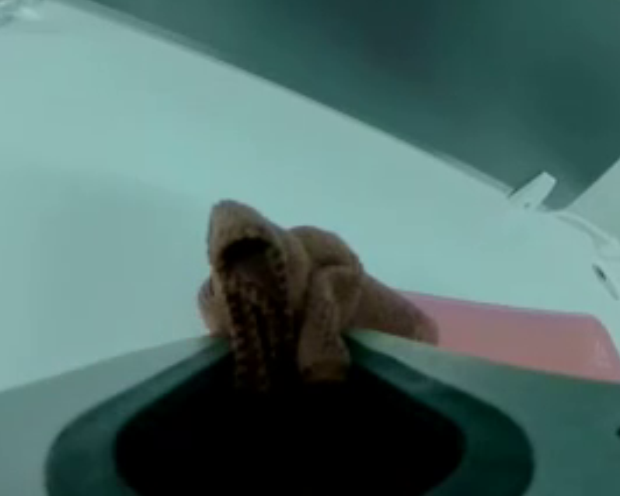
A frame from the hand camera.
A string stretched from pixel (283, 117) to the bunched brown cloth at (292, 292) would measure 7.9 in.
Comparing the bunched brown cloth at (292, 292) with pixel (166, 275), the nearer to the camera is the bunched brown cloth at (292, 292).
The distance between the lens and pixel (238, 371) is 3.8 in.
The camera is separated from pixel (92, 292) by 4.8 in.
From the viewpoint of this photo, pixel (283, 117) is 10.2 in away.
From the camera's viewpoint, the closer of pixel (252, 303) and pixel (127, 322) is pixel (252, 303).
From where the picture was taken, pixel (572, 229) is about 20.8 in away.
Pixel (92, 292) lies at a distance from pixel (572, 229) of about 26.1 in.
